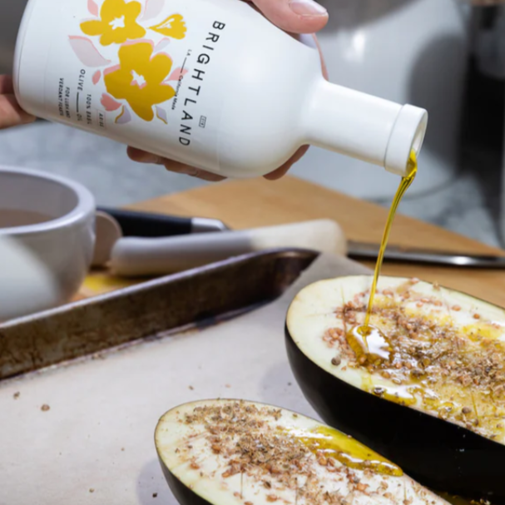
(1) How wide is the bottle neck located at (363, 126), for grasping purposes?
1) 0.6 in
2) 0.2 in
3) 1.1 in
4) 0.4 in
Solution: 3)
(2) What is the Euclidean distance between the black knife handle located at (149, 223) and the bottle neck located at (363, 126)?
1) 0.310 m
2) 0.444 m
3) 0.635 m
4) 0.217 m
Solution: 1)
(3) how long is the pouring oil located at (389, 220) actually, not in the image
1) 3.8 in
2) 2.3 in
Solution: 1)
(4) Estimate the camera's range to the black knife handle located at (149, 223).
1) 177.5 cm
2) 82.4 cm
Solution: 2)
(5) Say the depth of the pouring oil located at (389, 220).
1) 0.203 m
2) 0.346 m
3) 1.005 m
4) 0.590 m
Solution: 4)
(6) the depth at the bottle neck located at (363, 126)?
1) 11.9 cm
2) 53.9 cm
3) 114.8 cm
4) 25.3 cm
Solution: 2)
